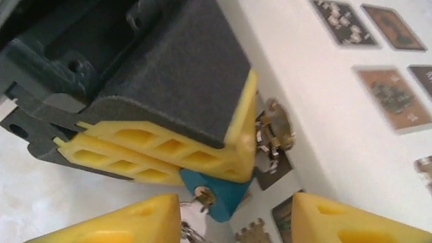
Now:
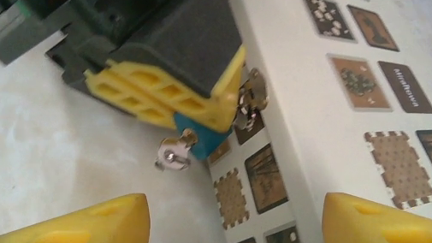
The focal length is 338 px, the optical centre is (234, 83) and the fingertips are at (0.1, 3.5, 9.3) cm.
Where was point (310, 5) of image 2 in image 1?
[323, 11]
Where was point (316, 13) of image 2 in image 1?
[330, 19]
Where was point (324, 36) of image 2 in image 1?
[344, 45]
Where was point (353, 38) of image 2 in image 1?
[376, 42]
